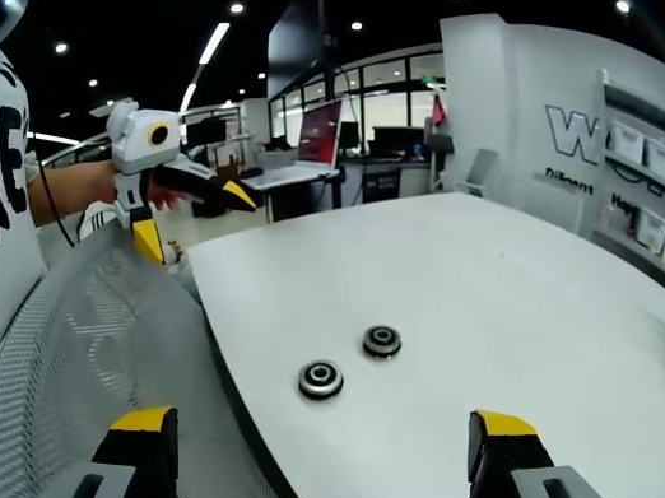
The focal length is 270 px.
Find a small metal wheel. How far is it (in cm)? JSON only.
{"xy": [319, 378], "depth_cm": 24.6}
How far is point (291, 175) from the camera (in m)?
0.768
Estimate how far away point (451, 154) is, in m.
1.944
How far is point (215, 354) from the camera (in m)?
0.316
